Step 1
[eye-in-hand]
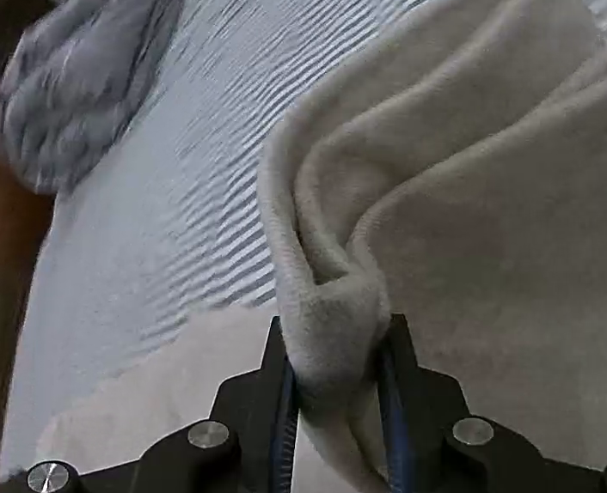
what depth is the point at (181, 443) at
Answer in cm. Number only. 8.0
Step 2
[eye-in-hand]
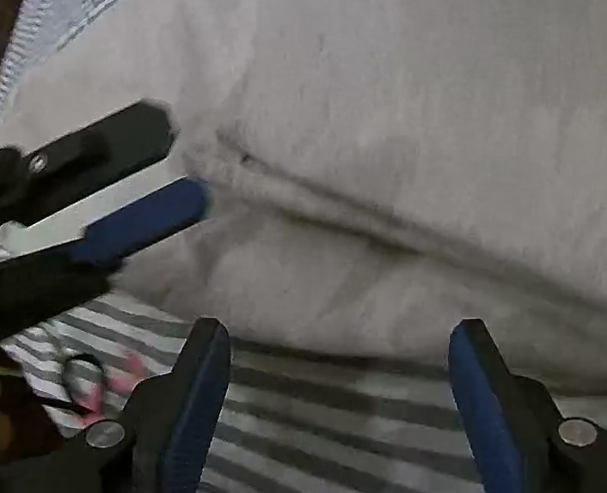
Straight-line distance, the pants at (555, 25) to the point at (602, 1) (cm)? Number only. 1.6
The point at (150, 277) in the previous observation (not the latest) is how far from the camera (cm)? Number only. 62.8
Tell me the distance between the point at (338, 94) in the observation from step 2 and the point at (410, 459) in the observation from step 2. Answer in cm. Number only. 12.3
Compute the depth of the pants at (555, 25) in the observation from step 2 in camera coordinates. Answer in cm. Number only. 12.7
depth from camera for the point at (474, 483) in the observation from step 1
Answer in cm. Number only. 7.2
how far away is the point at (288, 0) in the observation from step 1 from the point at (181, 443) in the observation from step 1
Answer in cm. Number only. 67.7
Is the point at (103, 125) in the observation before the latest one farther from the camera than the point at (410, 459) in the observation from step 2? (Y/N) Y
